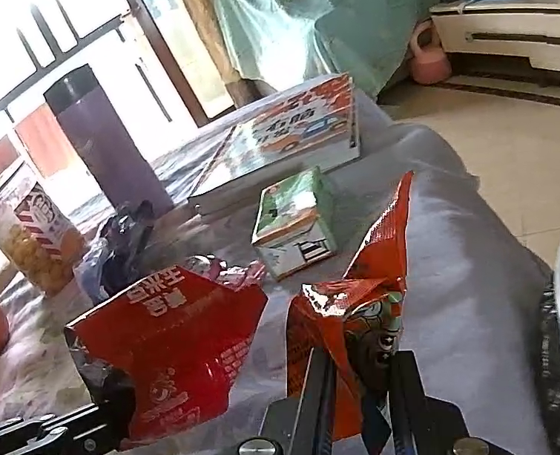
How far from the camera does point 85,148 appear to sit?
45.4cm

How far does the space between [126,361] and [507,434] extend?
141mm

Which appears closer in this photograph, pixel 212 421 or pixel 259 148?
pixel 212 421

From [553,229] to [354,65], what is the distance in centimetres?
105.3

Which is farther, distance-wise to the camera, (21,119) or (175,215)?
(21,119)

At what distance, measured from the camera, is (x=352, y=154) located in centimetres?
36.6

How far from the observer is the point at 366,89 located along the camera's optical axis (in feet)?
5.518

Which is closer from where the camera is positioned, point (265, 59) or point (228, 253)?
point (228, 253)

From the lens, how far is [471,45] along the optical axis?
1521 millimetres

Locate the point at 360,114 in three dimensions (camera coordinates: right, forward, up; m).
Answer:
(0.078, 0.437, 0.112)

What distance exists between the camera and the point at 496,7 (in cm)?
129.0

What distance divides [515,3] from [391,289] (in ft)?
5.008

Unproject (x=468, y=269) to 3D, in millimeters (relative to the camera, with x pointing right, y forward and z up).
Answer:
(91, 207, -20)

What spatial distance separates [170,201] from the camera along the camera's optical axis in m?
0.517

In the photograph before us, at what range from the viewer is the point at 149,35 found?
2.358 meters

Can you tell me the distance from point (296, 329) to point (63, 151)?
12.102ft

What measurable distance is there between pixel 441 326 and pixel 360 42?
1.635 m

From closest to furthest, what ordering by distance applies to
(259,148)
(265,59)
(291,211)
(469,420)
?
(469,420) → (291,211) → (259,148) → (265,59)

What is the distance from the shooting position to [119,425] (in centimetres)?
15.4

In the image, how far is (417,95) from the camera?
5.707 ft

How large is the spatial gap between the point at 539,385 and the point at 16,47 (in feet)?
12.774

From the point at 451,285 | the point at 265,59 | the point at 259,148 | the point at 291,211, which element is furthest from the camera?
the point at 265,59

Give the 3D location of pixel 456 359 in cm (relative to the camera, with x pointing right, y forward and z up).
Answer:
(7.1, 17.2, -5.5)
